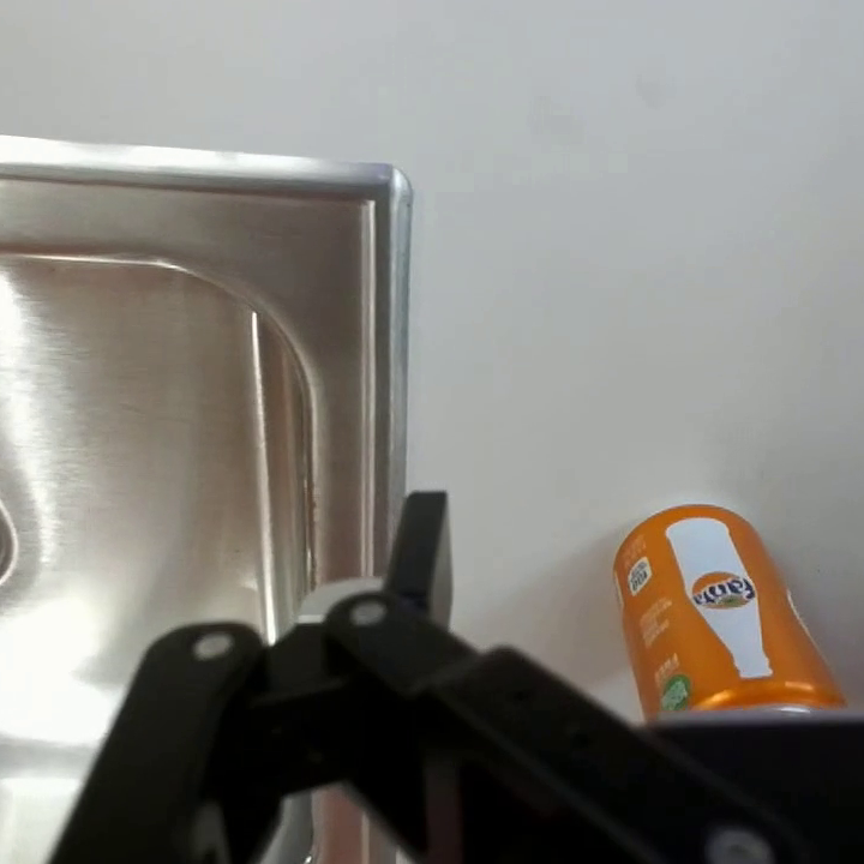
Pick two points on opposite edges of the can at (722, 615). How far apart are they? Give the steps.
True size ≈ 5.3 cm
Edge pixels: (626, 640), (790, 599)
Size in the image = √((790 - 626)² + (640 - 599)²) = 169 px
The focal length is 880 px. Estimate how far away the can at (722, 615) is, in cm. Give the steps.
Depth = focal length · true size / size in the image = 880 · 5.3 / 169 = 27.6 cm
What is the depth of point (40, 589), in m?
0.43
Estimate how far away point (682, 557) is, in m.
0.29
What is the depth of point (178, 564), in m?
0.43
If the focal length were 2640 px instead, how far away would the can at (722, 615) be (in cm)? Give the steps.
Depth = focal length · true size / size in the image = 2640 · 5.3 / 169 = 82.8 cm
